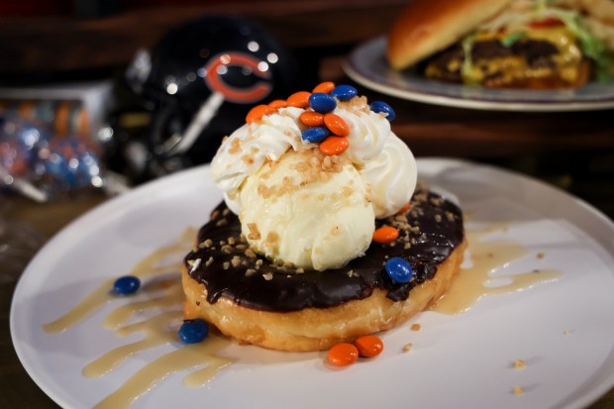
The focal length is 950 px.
The football helmet is approximately 0.096 m in width.
The distance between the lens and the glazed donut base is 0.386 m.
The estimate for the length of the donut is 0.117 m.
Out of the scoop of vanilla ice cream and the football helmet, the one further from the camera is the football helmet.
The depth at the donut is 0.385 m.
